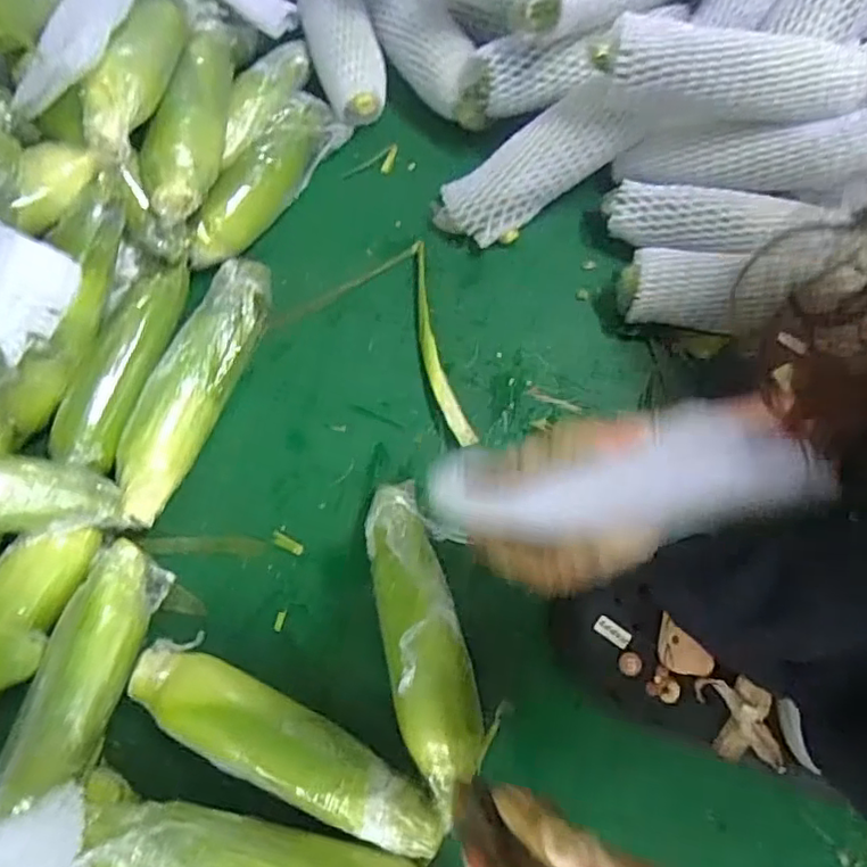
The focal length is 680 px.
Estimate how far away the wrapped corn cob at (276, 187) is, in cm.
64.1
